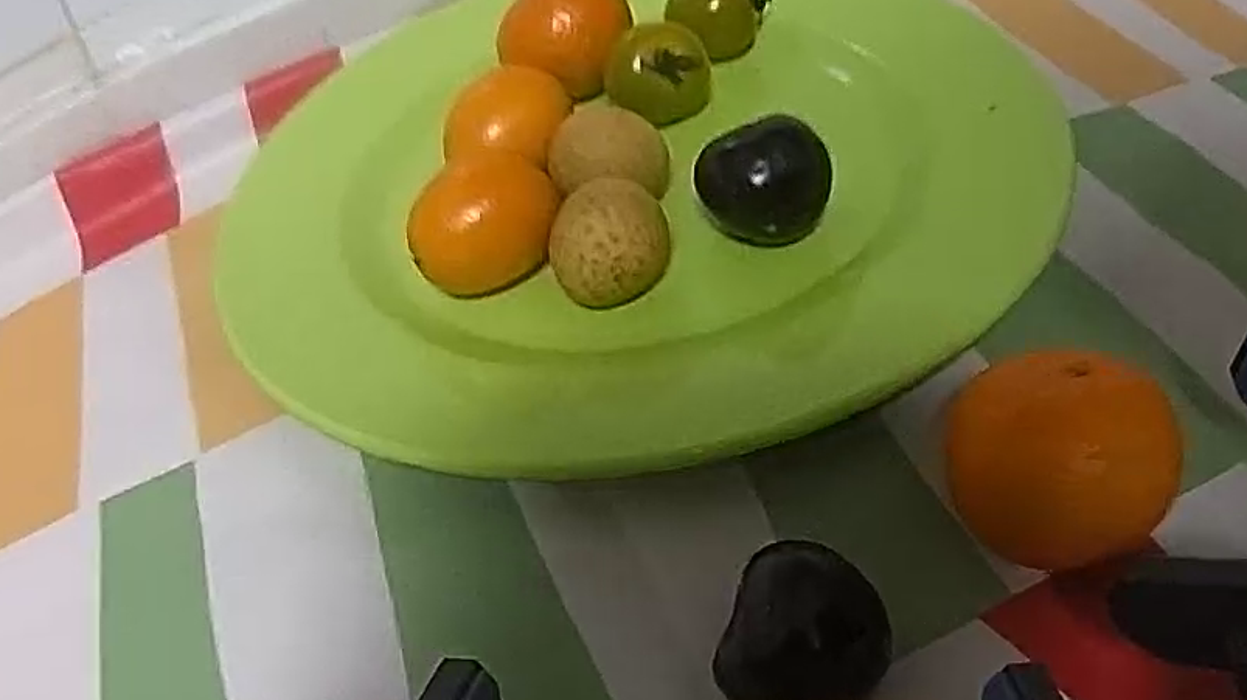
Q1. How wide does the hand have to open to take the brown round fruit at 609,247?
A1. 26 millimetres

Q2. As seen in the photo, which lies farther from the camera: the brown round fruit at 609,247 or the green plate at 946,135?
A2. the green plate

